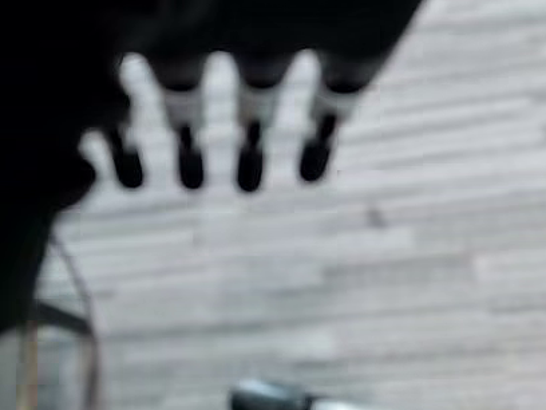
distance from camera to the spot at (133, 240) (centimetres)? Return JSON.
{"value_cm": 70.8}
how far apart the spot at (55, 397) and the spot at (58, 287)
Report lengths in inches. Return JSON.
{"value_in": 7.1}
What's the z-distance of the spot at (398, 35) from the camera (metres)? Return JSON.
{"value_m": 0.099}
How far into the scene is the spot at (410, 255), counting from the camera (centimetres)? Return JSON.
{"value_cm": 66.5}
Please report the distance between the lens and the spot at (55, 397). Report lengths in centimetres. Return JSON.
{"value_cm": 59.8}
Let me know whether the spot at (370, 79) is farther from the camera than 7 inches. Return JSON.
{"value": false}
